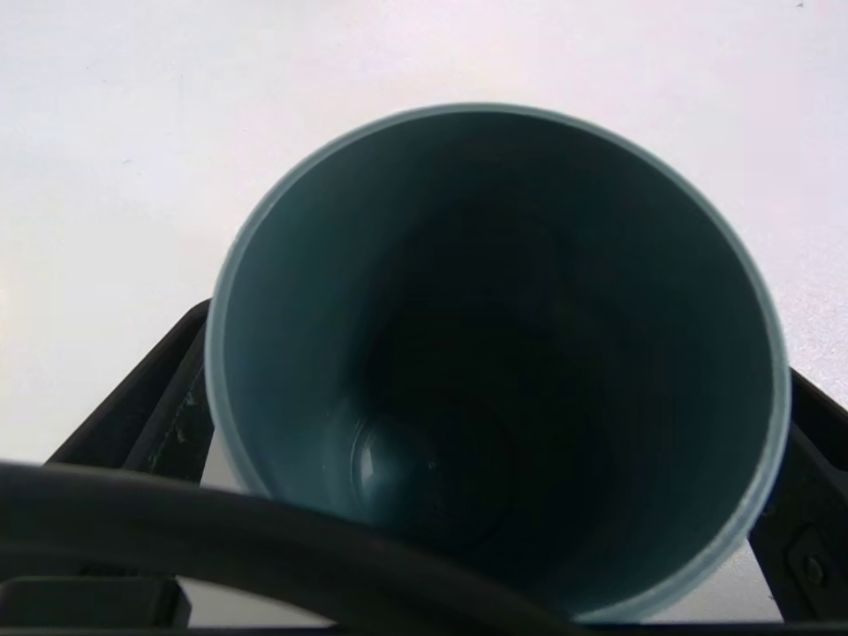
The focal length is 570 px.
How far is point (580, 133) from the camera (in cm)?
8.3
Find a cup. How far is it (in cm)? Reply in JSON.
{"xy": [606, 398], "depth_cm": 11.1}
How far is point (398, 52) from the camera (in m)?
0.238
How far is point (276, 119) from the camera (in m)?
0.222
